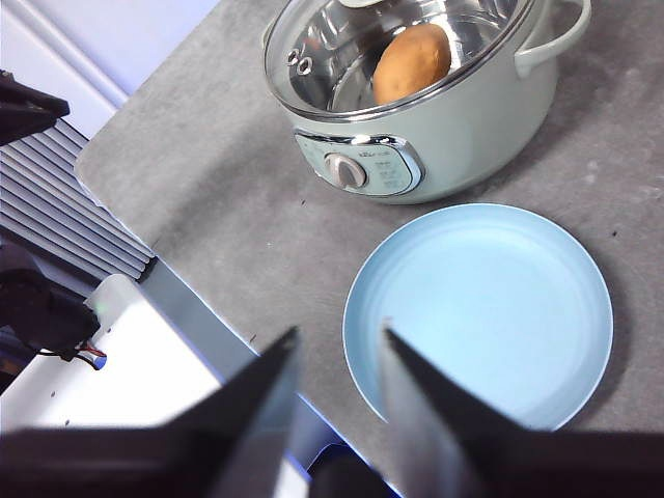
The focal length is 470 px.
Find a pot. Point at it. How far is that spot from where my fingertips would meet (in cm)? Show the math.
Where the fingertips would meet: pixel (339, 337), depth ~ 13.4 cm
Pot: pixel (436, 125), depth ~ 34.8 cm
Forward = object depth - fingertip depth = 34.8 - 13.4 = 21.4 cm
Right of the fingertips ~ 7.1 cm
Down from the fingertips ~ -11.7 cm
Distance = sqrt(forward**2 + right**2 + down**2) = sqrt(21.4**2 + 7.1**2 + (-11.7)**2) = 25.4 cm
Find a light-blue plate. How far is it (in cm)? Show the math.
Pixel: (476, 311)
Edge pixels: (346, 305), (612, 323)
Size in the image = sqrt((612 - 346)**2 + (323 - 305)**2) = 267 px
Actual size ~ 20.1 cm
Depth = focal length * actual size / size in the image = 470 * 20.1 / 267 = 35.4 cm
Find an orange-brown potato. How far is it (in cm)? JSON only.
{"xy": [412, 62], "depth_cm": 40.2}
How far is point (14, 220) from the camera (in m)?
1.379
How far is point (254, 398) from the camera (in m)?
0.089
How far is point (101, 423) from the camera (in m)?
0.494
